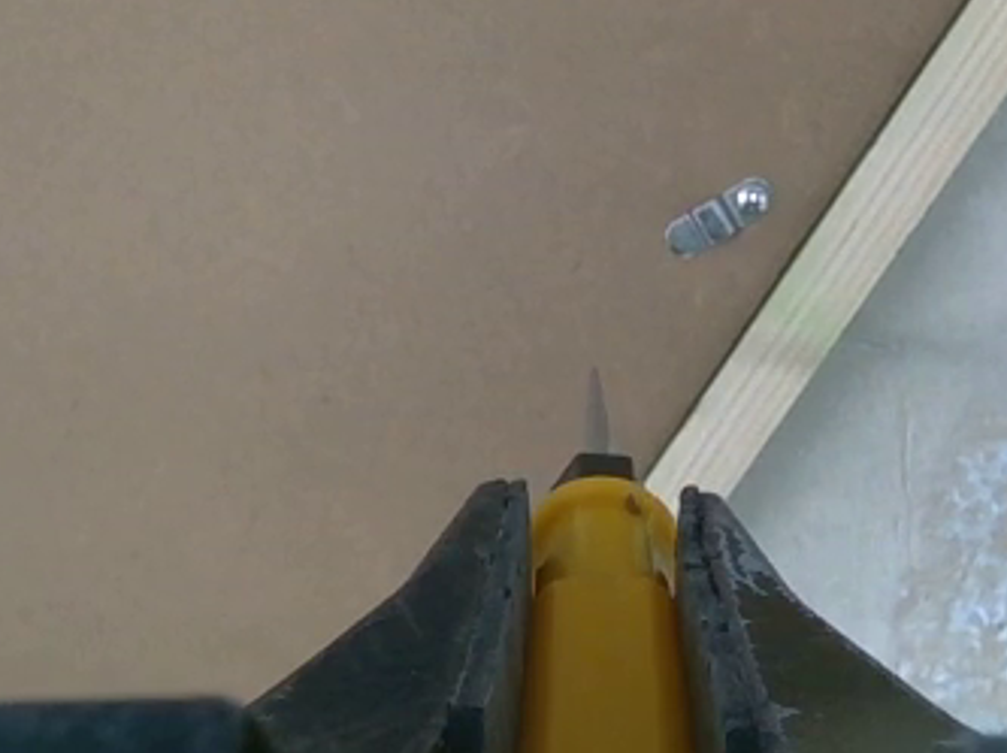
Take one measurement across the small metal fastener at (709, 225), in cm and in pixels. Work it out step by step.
Physical size ≈ 2.2 cm
Edge pixels: (673, 246), (770, 191)
Size in pixels = √((770 − 673)² + (246 − 191)²) = 112 px
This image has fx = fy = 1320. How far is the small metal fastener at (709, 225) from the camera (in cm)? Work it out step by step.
Distance from the camera = focal length × physical size ÷ size in pixels = 1320 × 2.2 ÷ 112 = 25.9 cm
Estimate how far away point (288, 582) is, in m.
0.29
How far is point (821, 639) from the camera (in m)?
0.10
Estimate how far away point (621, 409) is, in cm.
26.9
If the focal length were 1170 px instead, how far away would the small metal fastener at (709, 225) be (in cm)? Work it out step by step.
Distance from the camera = focal length × physical size ÷ size in pixels = 1170 × 2.2 ÷ 112 = 23.0 cm
